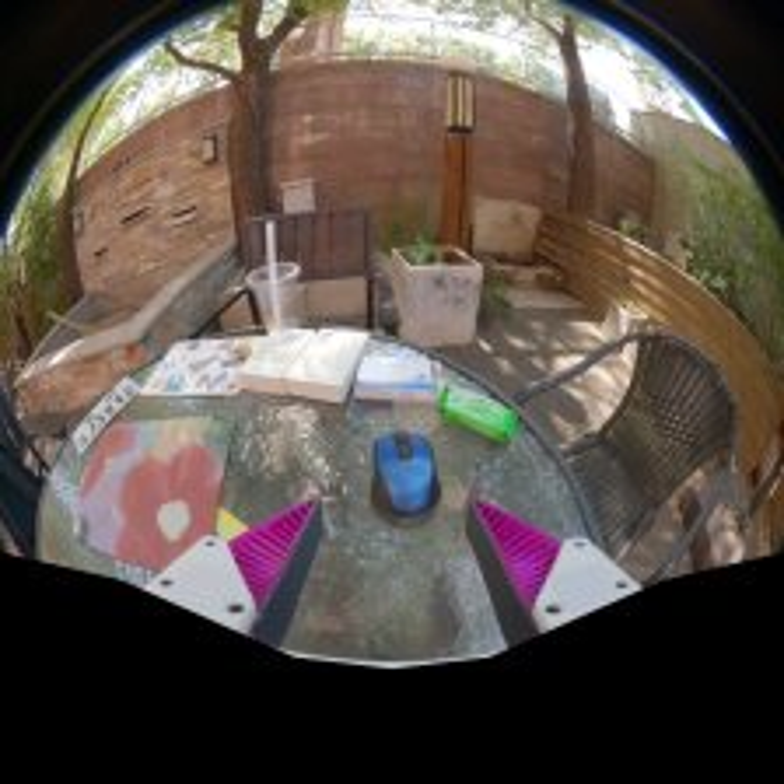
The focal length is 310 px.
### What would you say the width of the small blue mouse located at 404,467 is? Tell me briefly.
Probably around 52 mm.

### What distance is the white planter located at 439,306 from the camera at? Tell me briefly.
Looks like 1621 mm.

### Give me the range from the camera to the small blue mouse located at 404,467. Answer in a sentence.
I'd say 262 mm.

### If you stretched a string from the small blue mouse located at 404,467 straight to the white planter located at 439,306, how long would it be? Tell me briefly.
Straight line: 1479 mm.

